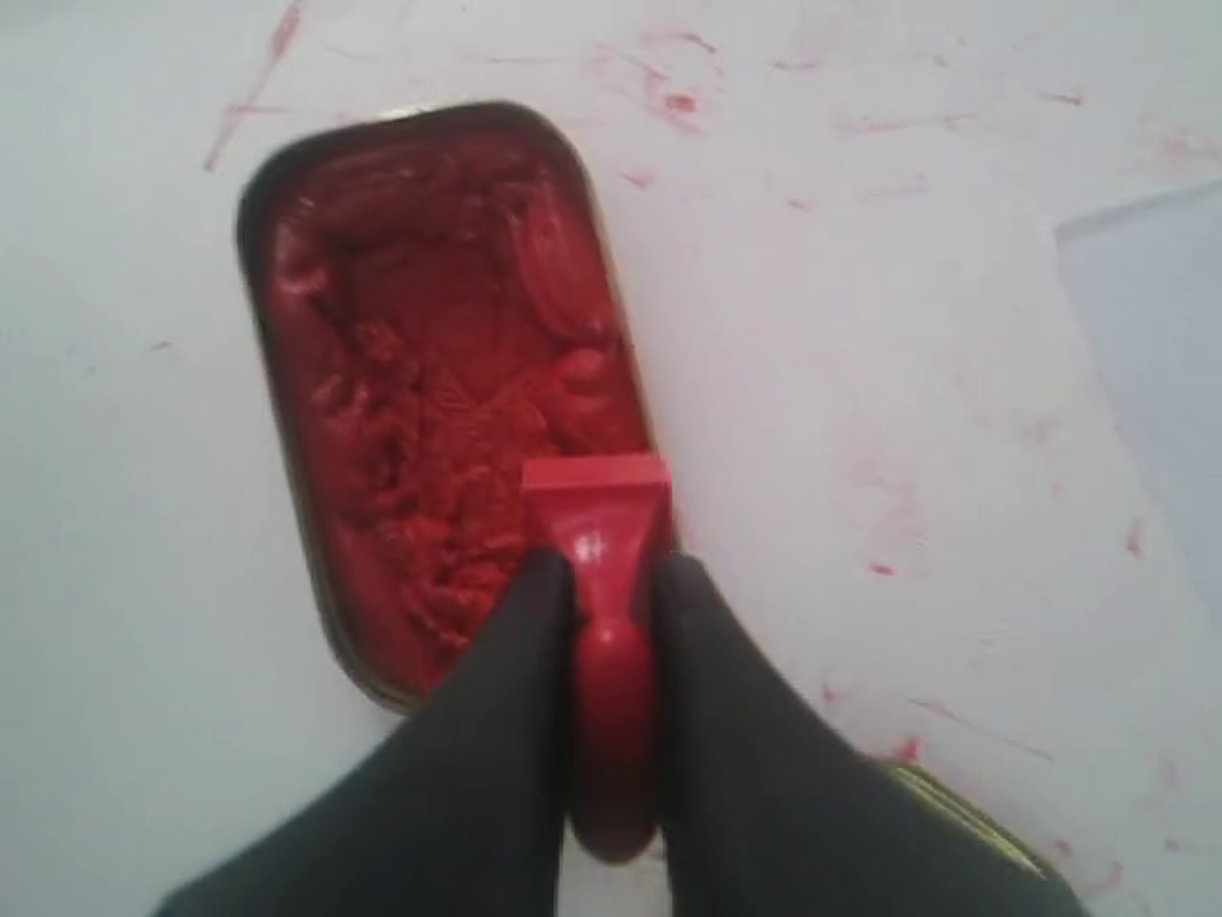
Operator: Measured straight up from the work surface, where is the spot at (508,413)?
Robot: 2.6 centimetres.
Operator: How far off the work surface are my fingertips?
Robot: 11.6 centimetres.
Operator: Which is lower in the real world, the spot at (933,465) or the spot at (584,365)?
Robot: The spot at (933,465).
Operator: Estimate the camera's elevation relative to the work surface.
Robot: 23.9 centimetres.
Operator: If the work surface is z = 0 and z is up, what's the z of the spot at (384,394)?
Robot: 2.9 centimetres.
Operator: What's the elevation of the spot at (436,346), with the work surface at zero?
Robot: 2.7 centimetres.
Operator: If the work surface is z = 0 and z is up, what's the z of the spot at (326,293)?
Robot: 3.5 centimetres.
